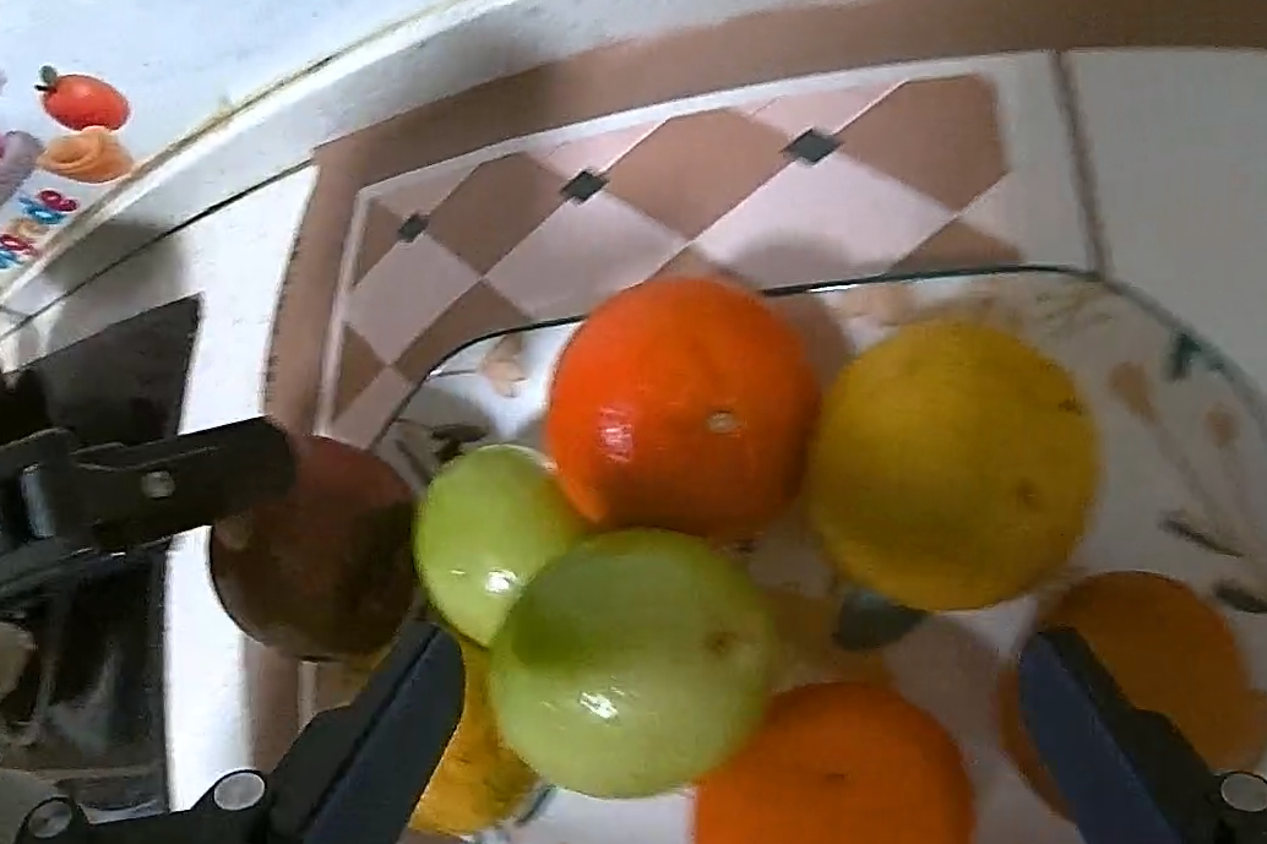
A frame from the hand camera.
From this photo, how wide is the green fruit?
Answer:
5.0 centimetres
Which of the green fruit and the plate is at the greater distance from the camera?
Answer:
The plate is further.
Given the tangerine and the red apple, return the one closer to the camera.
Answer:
Pretty sure it's the tangerine.
